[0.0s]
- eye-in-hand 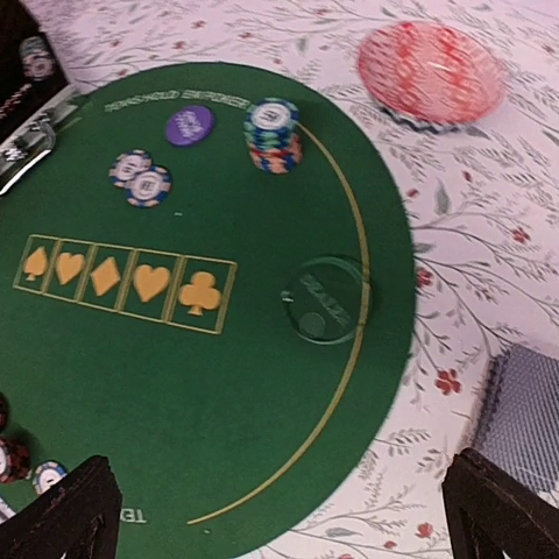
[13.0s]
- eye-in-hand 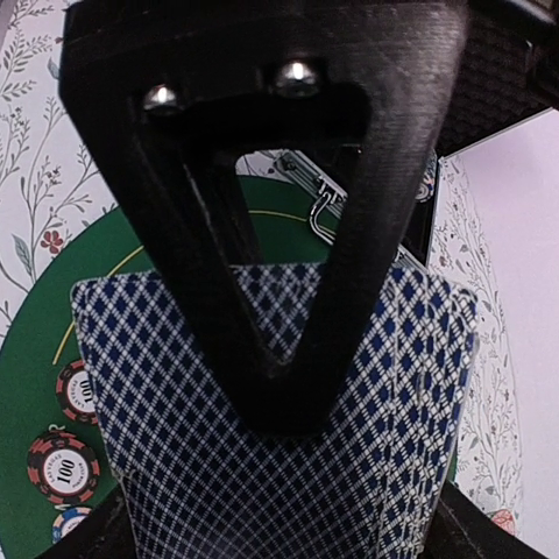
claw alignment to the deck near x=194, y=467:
left by 19 mm; up by 19 mm
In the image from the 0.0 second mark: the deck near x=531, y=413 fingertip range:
195 mm
